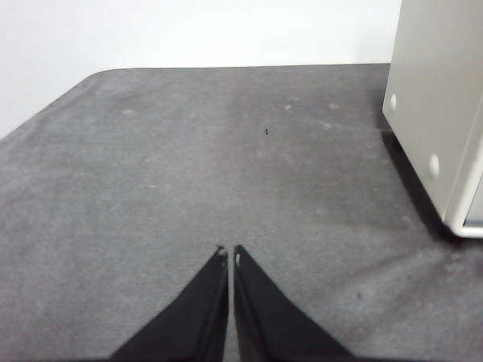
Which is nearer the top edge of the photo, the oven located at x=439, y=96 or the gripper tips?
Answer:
The oven located at x=439, y=96
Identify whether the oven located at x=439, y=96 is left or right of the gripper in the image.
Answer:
Right
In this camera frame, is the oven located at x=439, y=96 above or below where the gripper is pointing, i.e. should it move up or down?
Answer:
Up
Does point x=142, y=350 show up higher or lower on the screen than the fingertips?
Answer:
Lower
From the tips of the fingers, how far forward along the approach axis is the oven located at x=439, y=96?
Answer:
6.8in
